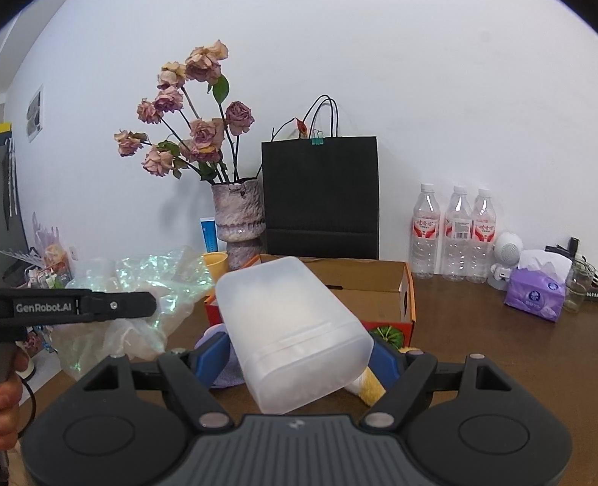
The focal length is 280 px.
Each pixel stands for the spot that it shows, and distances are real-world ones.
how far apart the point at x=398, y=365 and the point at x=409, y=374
Around 2.0 centimeters
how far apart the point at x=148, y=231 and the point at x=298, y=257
Around 68.0 centimeters
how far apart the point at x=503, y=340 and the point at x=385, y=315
Around 23.2 centimeters
